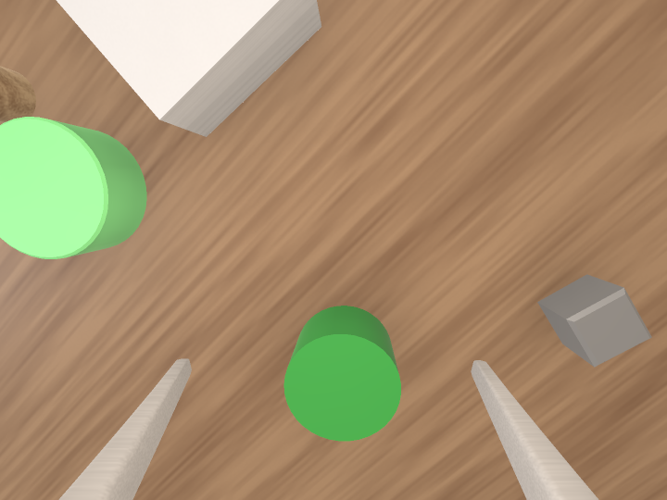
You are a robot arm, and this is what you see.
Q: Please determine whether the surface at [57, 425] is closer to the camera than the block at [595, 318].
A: No.
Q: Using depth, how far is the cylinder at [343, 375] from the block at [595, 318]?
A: 0.085m.
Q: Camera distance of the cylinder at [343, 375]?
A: 0.111m.
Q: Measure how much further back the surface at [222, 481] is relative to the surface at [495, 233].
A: 0.026m.
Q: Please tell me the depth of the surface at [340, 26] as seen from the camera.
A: 0.118m.
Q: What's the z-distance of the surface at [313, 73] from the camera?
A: 0.121m.
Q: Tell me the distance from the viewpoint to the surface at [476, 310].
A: 0.133m.
